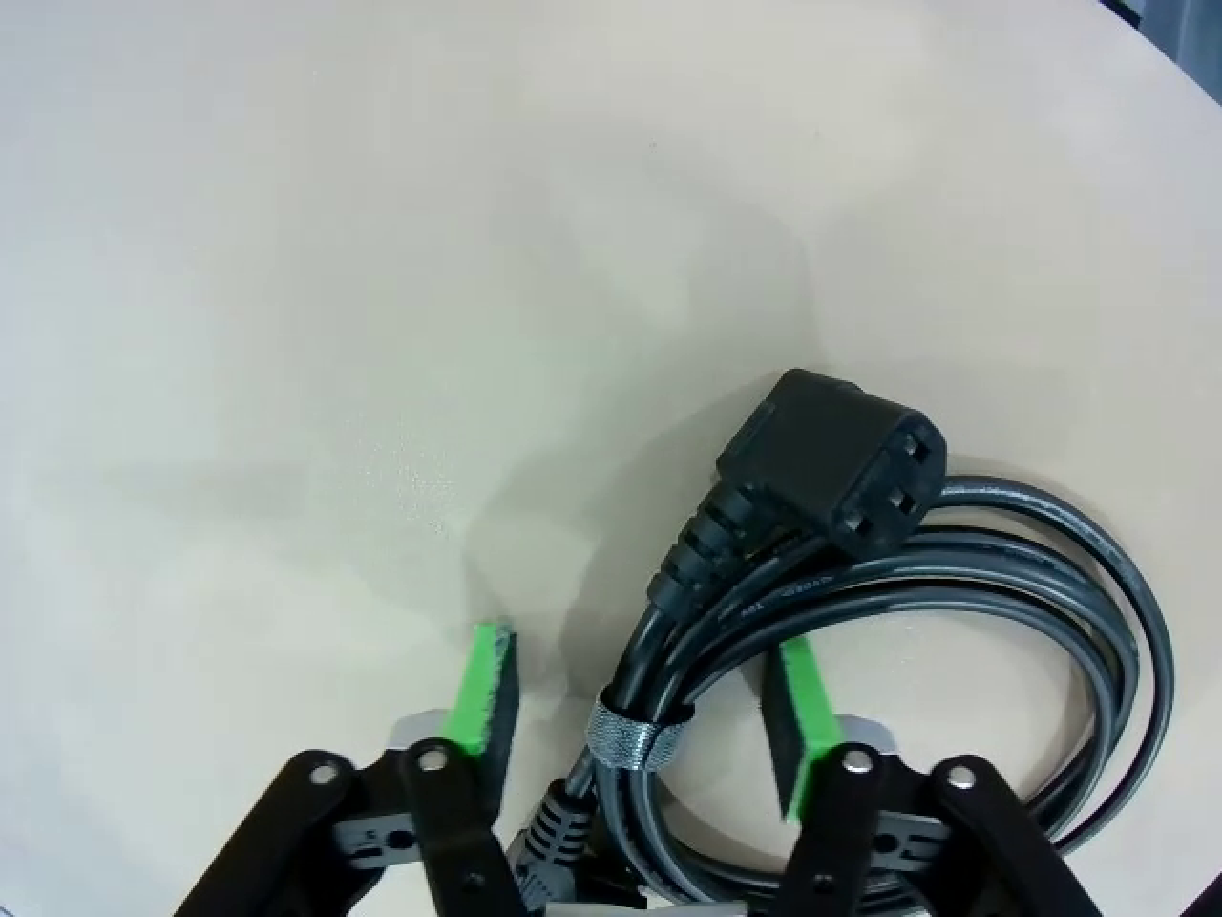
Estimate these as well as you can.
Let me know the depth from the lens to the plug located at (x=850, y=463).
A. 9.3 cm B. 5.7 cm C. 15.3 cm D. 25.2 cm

A.

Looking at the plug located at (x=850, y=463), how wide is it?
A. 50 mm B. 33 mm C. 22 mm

C.

